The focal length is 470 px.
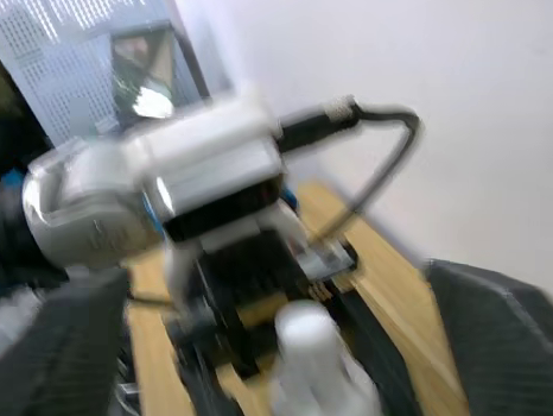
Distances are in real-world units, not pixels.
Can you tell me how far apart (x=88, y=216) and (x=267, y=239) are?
10.4 cm

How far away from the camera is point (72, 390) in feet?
0.220

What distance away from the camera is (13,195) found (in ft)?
0.787

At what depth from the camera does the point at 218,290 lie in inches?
6.30

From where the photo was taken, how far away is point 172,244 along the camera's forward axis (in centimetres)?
16.9

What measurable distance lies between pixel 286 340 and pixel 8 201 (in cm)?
19.8

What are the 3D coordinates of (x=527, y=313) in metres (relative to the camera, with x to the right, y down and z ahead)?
(0.040, 0.017, 0.075)

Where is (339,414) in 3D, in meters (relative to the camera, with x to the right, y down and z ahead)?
(0.016, 0.051, 0.114)

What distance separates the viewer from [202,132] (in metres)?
0.150

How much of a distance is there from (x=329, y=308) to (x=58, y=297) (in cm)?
12.1

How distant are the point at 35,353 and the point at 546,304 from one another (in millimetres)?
81

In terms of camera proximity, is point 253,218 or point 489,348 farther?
point 253,218

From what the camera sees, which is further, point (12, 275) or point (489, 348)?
point (12, 275)

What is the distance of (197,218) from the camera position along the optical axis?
0.150 meters

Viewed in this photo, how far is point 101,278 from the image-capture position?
92 mm

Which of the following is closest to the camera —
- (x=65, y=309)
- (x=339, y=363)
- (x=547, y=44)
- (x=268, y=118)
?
(x=65, y=309)

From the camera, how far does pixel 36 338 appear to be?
6.7cm

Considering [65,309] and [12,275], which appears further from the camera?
[12,275]

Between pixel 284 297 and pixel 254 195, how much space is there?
1.48 inches

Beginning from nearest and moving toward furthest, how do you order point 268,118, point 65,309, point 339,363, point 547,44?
point 65,309
point 339,363
point 268,118
point 547,44

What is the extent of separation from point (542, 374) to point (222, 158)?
0.101 m

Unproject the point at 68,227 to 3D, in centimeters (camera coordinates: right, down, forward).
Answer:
(-10.5, 1.0, 22.4)

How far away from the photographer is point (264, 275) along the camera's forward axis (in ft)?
0.535
